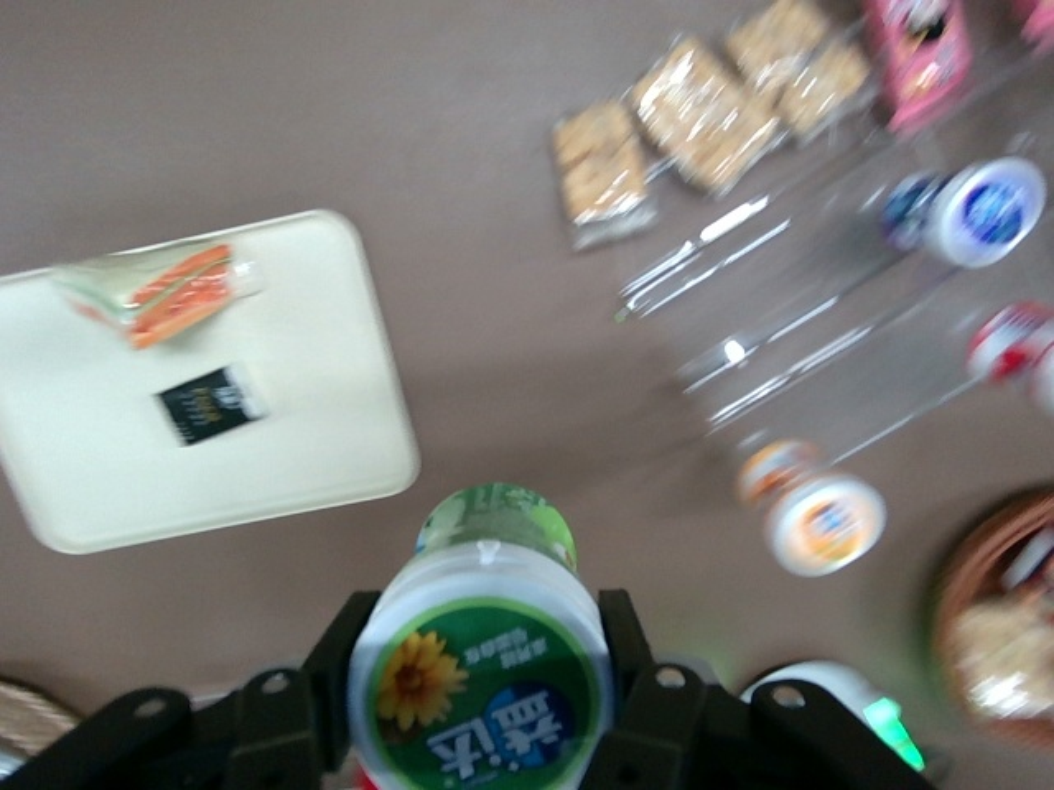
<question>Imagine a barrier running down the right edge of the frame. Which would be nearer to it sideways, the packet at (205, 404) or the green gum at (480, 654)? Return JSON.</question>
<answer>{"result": "the green gum"}</answer>
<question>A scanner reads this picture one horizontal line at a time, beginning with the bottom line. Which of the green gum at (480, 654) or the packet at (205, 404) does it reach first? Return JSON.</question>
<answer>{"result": "the green gum"}</answer>
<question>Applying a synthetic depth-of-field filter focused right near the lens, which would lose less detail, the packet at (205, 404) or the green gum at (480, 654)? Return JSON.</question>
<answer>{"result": "the green gum"}</answer>
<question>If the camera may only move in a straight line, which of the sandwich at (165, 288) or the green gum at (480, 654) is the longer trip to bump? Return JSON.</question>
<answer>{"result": "the sandwich"}</answer>
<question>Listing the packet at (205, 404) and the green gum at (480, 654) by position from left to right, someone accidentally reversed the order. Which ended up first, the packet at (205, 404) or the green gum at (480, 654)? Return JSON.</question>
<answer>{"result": "the green gum"}</answer>
